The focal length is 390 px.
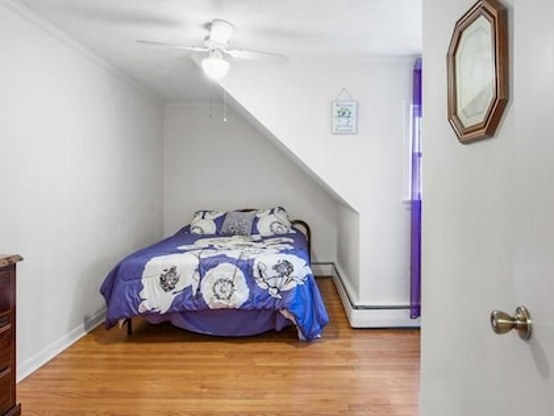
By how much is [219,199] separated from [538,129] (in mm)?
4669

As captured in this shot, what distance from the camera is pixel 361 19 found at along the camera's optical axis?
2.41 metres

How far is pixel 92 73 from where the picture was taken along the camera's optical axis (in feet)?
10.6

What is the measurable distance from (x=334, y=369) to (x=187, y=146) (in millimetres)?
3545

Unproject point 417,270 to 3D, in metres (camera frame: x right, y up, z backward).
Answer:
(1.11, -0.48, -3.03)

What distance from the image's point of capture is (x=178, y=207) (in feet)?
17.1

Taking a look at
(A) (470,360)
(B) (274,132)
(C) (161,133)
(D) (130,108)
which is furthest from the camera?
(C) (161,133)

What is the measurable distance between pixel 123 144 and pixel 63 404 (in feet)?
7.86

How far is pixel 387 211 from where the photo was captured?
3206 mm

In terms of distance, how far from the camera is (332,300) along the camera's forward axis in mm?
4068

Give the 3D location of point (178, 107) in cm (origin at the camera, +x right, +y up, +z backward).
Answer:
(-128, 133, -511)

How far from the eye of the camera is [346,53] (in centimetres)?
303

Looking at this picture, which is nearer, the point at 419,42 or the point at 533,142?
the point at 533,142

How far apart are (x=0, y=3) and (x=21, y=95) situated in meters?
0.52

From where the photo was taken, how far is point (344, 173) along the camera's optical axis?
10.6ft

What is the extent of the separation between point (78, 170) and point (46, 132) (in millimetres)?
450

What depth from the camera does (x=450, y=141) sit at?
141cm

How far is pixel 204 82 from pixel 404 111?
6.81 feet

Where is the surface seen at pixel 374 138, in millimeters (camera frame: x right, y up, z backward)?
(816, 580, -3189)

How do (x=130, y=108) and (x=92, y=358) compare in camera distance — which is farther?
(x=130, y=108)

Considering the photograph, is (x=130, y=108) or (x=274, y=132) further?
(x=130, y=108)

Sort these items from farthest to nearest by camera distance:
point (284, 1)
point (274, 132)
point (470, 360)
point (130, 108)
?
point (130, 108)
point (274, 132)
point (284, 1)
point (470, 360)

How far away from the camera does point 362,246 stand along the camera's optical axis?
10.6ft
